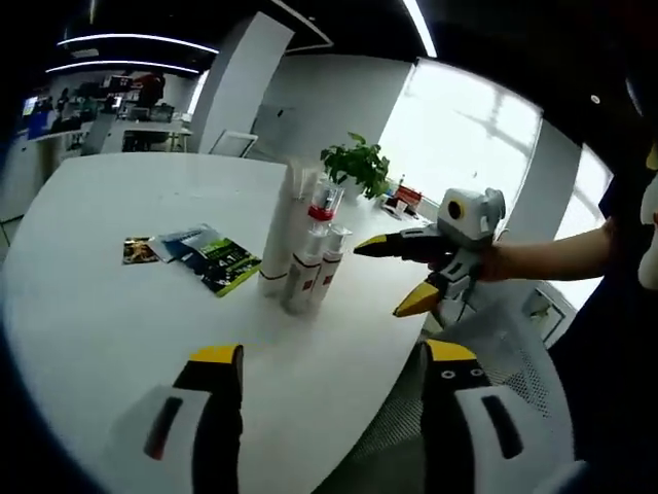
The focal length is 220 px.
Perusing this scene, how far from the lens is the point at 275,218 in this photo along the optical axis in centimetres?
24.4

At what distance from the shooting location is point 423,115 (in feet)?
6.957

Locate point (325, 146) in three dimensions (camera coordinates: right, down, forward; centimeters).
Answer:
(-11.1, -137.6, 278.3)

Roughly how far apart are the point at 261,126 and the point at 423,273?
148.22 inches

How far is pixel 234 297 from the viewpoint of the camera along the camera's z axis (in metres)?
0.262

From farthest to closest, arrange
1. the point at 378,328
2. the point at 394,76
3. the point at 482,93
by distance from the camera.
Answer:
the point at 394,76, the point at 482,93, the point at 378,328

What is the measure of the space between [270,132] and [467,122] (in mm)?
2953

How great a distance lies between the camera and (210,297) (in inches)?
9.53

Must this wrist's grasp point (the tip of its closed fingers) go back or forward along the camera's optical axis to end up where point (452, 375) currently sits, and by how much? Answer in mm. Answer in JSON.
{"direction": "back", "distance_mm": 58}

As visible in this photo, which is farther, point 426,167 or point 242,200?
point 426,167

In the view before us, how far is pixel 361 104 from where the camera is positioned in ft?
7.954

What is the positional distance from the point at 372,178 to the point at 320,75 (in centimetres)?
282.2

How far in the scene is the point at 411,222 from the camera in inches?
51.12

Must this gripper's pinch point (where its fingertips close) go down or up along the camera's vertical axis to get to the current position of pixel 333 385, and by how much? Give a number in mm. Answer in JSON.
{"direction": "down", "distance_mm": 103}

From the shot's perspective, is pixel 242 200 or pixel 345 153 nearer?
pixel 242 200

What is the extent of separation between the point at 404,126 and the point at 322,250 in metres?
2.649

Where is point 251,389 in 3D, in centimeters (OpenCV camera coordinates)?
(-7.9, 13.8, 16.5)

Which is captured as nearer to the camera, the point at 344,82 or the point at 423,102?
the point at 423,102

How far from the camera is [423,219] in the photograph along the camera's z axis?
5.361 ft

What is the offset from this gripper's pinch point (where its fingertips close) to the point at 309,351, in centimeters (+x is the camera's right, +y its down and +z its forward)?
(-2.5, 7.5, 11.3)

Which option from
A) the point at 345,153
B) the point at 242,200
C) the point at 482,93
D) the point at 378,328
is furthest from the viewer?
the point at 482,93

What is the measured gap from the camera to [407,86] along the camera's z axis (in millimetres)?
2108

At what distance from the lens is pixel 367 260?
0.531 m

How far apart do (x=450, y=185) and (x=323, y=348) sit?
246.3 centimetres

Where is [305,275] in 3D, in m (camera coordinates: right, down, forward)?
(-0.033, 0.034, 0.255)

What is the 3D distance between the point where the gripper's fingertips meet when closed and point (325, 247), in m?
0.142

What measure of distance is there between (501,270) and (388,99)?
2812 millimetres
